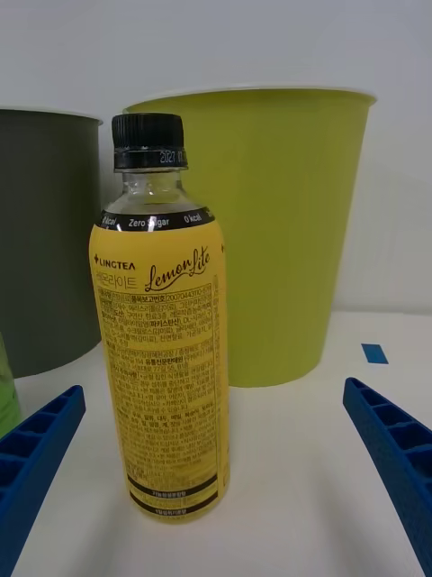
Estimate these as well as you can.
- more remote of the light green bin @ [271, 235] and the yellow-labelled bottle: the light green bin
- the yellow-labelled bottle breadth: 5.9 cm
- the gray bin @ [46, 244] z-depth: 30.1 cm
